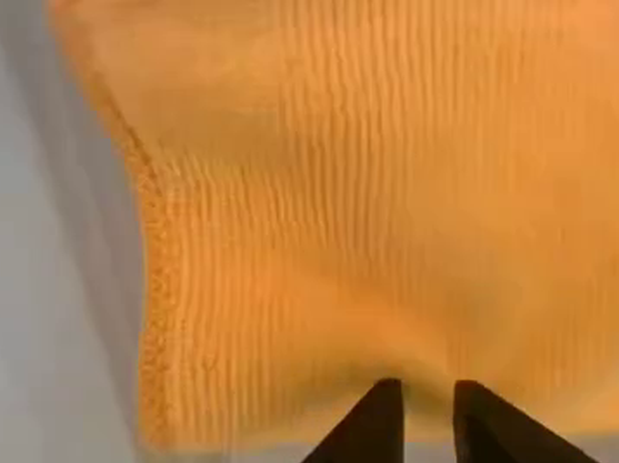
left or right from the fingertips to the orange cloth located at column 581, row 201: Right
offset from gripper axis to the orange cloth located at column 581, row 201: 1.0 in to the right and 1.5 in up
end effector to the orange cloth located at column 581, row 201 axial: 0.4 in
